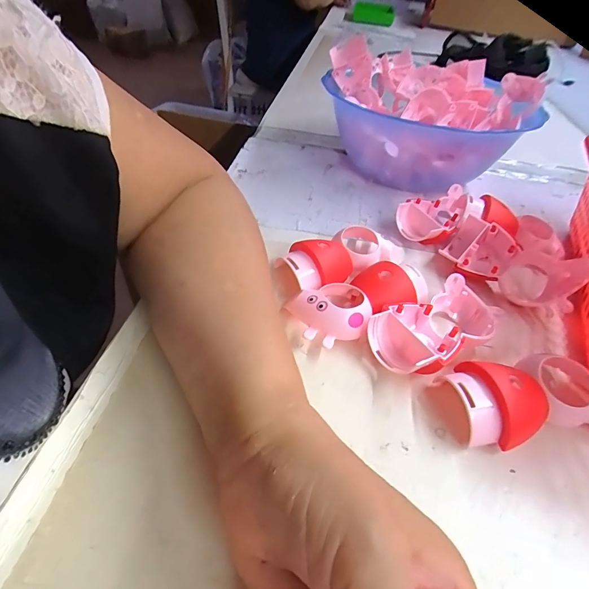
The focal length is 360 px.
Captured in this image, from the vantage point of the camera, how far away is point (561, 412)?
0.700ft

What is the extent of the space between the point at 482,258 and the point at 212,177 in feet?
0.799

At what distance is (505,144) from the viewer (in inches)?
14.41

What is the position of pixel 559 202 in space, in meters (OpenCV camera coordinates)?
(0.331, -0.115, 0.451)

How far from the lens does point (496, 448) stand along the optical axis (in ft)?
0.670

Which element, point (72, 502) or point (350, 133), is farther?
point (350, 133)

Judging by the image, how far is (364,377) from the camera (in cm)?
23.7

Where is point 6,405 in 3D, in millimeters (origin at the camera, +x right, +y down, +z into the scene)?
(-126, 49, 159)

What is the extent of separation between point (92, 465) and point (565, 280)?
34.8cm

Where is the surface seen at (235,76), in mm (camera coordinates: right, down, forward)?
(-284, -1049, 1739)

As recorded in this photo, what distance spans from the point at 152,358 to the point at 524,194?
0.483 metres

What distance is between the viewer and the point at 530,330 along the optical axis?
277 millimetres

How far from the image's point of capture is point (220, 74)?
79.78 inches

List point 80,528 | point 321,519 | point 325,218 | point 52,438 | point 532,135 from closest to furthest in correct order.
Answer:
point 321,519, point 80,528, point 52,438, point 325,218, point 532,135

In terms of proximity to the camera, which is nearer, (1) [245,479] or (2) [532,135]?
(1) [245,479]

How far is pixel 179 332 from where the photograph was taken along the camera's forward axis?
0.631ft

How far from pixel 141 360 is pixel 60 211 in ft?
0.325

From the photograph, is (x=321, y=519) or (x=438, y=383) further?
(x=438, y=383)

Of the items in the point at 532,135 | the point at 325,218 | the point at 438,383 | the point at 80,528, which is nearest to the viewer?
the point at 80,528

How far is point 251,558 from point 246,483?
0.091 ft

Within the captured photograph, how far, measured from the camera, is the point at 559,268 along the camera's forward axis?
29.0cm

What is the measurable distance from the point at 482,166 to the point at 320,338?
0.997ft

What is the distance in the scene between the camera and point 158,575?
15.3 centimetres
